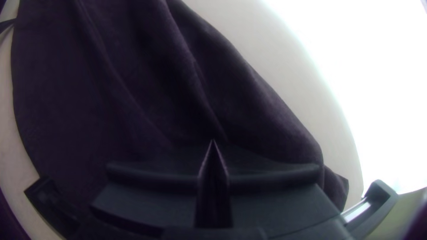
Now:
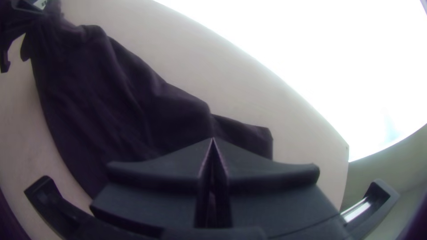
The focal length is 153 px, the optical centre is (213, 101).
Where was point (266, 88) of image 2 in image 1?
[334, 119]
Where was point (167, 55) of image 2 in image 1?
[240, 37]
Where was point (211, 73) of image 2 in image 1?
[294, 85]
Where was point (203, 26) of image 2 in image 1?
[280, 13]
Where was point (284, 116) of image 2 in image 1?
[340, 155]
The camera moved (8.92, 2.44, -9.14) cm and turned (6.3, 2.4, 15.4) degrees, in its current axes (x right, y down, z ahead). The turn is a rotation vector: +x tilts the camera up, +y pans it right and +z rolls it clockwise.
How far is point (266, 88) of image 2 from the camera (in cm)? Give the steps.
In image 1: (334, 119)
Lens distortion: too large to triangulate
Estimated depth ≈ 29.2 cm
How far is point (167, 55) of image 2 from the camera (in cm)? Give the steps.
In image 1: (240, 37)
Lens distortion: too large to triangulate
Estimated depth ≈ 25.6 cm
